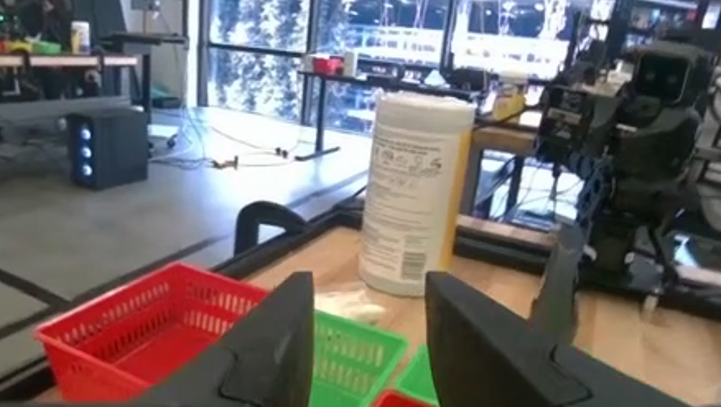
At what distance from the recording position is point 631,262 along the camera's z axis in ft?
2.23

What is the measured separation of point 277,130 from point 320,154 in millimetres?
579

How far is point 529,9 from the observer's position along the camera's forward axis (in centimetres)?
434.2

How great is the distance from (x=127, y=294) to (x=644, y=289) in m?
0.57

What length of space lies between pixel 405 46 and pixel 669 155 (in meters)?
4.46

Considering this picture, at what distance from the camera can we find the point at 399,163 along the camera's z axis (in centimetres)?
56.7

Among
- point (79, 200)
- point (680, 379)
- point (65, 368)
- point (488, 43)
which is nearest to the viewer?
point (65, 368)

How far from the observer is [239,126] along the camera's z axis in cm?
527.4

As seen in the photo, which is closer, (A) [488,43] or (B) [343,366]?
(B) [343,366]

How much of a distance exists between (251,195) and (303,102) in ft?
5.46

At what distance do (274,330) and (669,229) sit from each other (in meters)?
0.74

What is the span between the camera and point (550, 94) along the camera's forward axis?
556 millimetres

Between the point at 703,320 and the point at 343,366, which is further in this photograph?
the point at 703,320

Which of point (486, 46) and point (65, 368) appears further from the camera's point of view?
point (486, 46)

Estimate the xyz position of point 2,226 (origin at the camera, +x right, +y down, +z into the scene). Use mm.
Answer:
(-1954, 126, 2777)

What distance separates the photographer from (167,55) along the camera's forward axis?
508.8 cm

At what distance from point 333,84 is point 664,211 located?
4.42 m

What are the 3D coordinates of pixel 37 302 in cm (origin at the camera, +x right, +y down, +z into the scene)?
(-133.0, 40.6, 210.5)

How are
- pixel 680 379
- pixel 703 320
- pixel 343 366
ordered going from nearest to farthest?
1. pixel 343 366
2. pixel 680 379
3. pixel 703 320

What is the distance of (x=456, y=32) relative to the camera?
4583mm

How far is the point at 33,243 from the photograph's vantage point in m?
2.64

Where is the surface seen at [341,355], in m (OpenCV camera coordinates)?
(-0.016, 0.121, 0.428)

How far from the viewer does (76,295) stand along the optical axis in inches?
86.12
